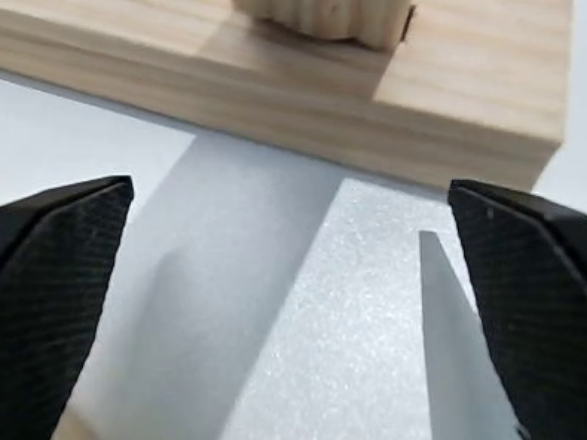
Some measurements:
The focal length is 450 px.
[request] Estimate depth: the spot at (x=439, y=427). [centimeters] Round it.
[reply] 10 cm.
[request] is the spot at (x=72, y=127) behind the spot at (x=324, y=116) depth-wise
Reply YES or NO.
[reply] YES
[request] Could you estimate how far the spot at (x=430, y=402) is from the camera? [centimeters] Round it.
[reply] The depth is 10 cm.
[request] Camera distance of the spot at (x=216, y=103)? [centimeters] Round it.
[reply] 12 cm or so.
